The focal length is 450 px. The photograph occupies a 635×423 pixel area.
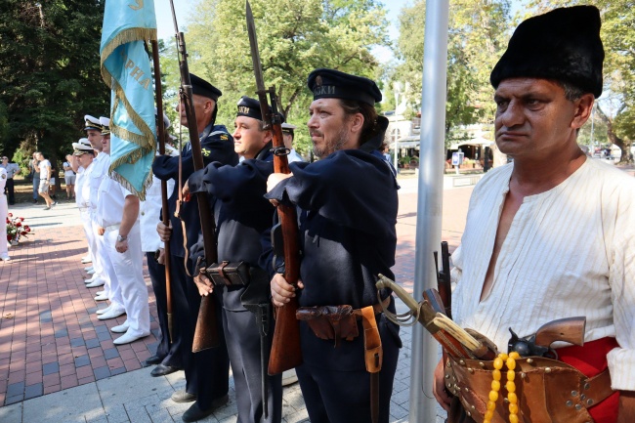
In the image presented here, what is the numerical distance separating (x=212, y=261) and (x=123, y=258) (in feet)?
8.42

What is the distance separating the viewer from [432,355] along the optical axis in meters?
2.76

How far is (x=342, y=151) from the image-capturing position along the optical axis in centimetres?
198

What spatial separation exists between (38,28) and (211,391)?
80.7 feet

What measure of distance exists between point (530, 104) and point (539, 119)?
6cm

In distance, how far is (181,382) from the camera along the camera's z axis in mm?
4070

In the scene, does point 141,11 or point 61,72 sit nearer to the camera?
point 141,11

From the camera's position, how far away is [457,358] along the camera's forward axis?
56.8 inches

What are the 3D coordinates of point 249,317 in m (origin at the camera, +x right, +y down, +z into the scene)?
(-0.43, 0.67, 2.86)

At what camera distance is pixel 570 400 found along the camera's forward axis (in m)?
1.28

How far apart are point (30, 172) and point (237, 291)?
29408 mm

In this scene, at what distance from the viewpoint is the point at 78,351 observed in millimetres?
4895

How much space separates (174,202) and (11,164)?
20841 mm

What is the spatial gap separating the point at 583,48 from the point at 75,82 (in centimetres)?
2506

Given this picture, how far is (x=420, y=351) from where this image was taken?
9.02ft

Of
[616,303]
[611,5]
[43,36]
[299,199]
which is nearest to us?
[616,303]

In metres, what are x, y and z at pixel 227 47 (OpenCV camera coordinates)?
(-4.80, -8.71, 24.08)

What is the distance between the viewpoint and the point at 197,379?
11.5 feet

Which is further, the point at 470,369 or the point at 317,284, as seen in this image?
the point at 317,284

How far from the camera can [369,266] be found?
7.08 ft

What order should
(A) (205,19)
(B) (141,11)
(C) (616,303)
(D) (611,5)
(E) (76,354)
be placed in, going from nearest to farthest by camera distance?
(C) (616,303)
(B) (141,11)
(E) (76,354)
(D) (611,5)
(A) (205,19)

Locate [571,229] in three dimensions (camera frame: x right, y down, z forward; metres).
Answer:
(0.75, 0.05, 1.34)

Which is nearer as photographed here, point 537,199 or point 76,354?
point 537,199
